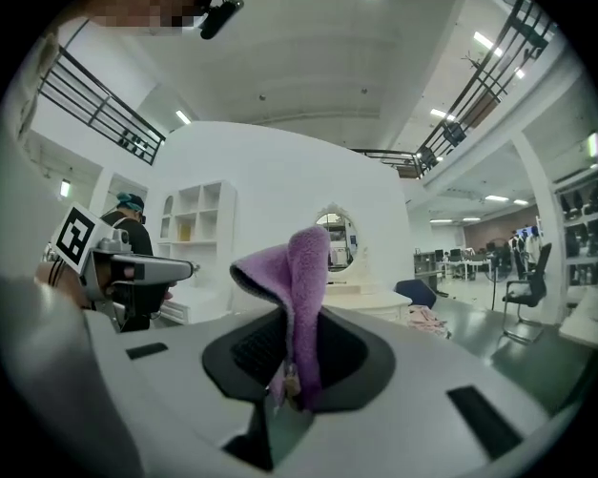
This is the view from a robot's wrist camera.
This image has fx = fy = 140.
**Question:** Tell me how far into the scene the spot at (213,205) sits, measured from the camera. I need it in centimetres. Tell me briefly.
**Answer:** Along the camera's viewing axis, the spot at (213,205) is 152.3 cm out.

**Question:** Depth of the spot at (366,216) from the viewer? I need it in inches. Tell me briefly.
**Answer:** Relative to the camera, the spot at (366,216) sits at a depth of 52.0 in.

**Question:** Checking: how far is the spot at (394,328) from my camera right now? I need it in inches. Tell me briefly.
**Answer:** Relative to the camera, the spot at (394,328) sits at a depth of 2.5 in.

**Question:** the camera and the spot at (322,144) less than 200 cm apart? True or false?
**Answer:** True

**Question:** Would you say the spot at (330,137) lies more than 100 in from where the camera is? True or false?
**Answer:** True

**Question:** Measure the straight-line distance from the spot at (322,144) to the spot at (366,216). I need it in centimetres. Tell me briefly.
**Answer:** Measured point to point, the spot at (322,144) and the spot at (366,216) are 101.6 cm apart.

